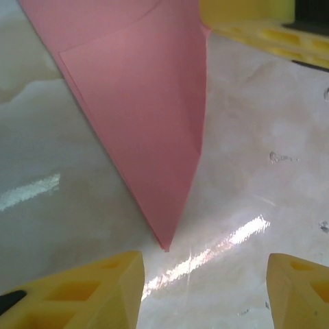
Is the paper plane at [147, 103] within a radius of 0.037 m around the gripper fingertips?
Nope
